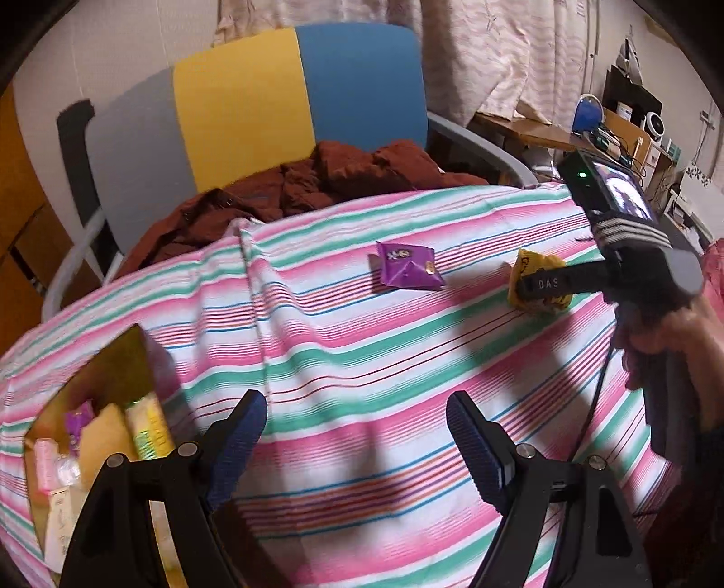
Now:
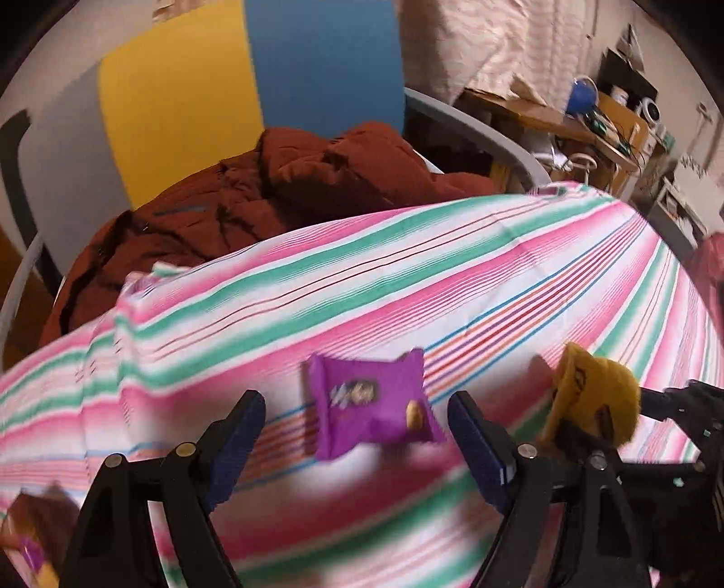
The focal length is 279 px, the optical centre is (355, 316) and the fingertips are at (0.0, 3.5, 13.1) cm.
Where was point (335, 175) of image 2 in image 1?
[381, 172]
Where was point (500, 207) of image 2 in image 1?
[486, 191]
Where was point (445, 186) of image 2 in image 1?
[449, 180]
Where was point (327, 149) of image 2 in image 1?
[374, 154]
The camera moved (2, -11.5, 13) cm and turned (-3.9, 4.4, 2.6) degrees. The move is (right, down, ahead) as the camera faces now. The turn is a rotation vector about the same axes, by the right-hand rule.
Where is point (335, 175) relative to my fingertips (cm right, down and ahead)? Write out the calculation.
In image 1: (381, 172)
Lens distortion: too large to triangulate
Depth by eye ≈ 25.0 cm
Right of the camera ≈ -2.0 cm
Down from the camera ≈ -13.9 cm
From the fingertips = (right, down, depth) - fingertips = (-2.0, -13.9, 25.0) - (0.0, 3.5, 13.1) = (-2.0, -17.4, 11.9) cm
Between the fingers? no
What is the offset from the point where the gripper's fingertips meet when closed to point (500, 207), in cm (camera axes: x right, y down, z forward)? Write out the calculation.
In image 1: (486, 191)
Lens distortion: too large to triangulate
Depth by eye ≈ 23.0 cm
Right of the camera ≈ 14.1 cm
Down from the camera ≈ -10.6 cm
From the fingertips = (right, down, depth) - fingertips = (14.1, -10.6, 23.0) - (0.0, 3.5, 13.1) = (14.1, -14.1, 9.9) cm
Between the fingers? no
